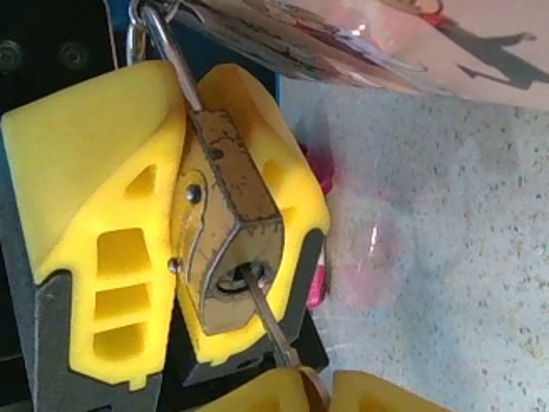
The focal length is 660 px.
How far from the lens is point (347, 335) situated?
1.495ft

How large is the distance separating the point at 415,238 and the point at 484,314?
2.88 inches

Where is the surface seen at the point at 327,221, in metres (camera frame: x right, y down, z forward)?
(0.011, 0.003, 0.136)

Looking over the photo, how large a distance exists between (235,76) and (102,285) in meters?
0.044

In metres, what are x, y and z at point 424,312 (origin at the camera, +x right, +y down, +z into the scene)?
(0.074, 0.052, 0.323)

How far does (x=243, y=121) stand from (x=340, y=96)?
35.0 centimetres

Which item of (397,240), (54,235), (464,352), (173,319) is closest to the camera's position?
(54,235)

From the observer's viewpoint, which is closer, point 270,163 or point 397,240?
point 270,163

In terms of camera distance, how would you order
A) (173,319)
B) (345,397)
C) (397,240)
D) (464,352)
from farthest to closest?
1. (397,240)
2. (464,352)
3. (173,319)
4. (345,397)

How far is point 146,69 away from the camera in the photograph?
0.367 feet

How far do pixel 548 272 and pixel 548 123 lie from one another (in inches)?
1.98

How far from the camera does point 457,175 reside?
0.281 m

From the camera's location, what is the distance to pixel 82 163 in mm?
110

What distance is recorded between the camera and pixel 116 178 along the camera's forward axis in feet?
0.351

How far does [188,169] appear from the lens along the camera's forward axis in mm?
109

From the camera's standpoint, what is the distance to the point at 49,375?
0.417 ft

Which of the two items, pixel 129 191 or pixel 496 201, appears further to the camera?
pixel 496 201

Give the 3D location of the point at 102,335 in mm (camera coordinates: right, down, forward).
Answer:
(-33, 25, 130)

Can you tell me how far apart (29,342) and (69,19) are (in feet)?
0.344

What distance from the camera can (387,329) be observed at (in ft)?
1.237

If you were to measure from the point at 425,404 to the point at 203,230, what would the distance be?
44mm

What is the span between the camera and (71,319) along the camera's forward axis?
0.120m

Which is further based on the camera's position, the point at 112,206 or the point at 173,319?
the point at 173,319
